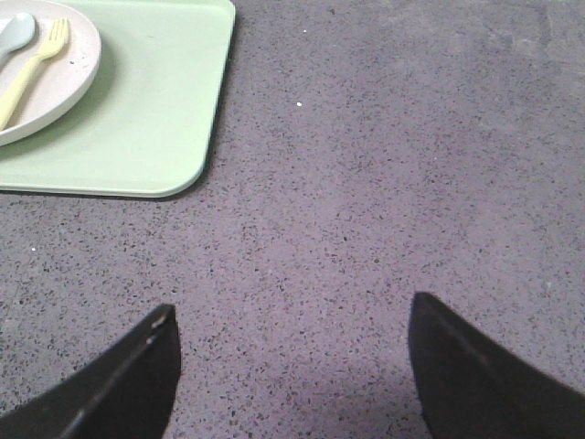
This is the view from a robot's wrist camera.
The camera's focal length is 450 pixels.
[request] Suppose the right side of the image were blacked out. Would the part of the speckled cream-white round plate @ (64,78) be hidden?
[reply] no
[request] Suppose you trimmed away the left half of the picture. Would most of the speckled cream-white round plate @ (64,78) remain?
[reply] no
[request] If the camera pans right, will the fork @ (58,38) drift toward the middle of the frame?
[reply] no
